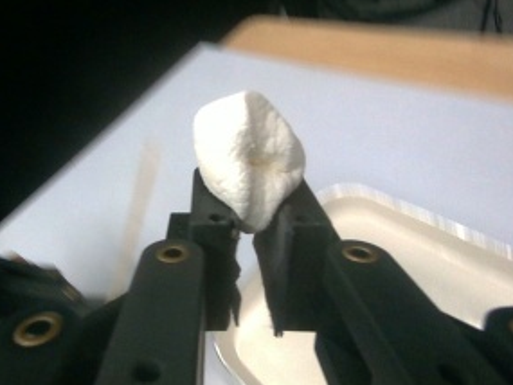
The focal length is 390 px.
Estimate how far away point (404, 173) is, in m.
0.292
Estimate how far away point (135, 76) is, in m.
1.184
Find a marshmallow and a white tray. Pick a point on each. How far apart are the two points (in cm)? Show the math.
Marshmallow: at (249, 150), depth ~ 8.7 cm
White tray: at (470, 272), depth ~ 22.7 cm
Difference across the image ~ 15.9 cm
Depth difference = 22.7 - 8.7 = 14.0 cm
Straight-line distance = sqrt(difference across the image**2 + depth difference**2) = sqrt(15.9**2 + 14.0**2) = 21.2 cm
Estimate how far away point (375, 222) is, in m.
0.274
